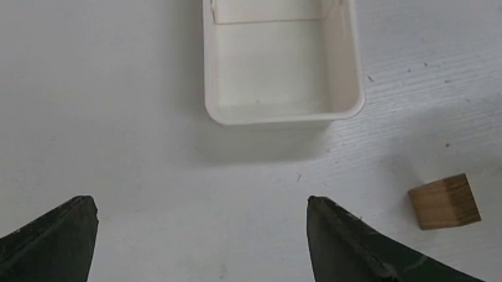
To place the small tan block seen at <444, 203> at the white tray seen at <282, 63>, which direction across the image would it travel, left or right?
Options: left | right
left
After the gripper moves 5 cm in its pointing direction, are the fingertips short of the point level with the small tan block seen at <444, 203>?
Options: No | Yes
Yes
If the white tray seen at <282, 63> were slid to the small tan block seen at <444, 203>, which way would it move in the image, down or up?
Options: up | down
down
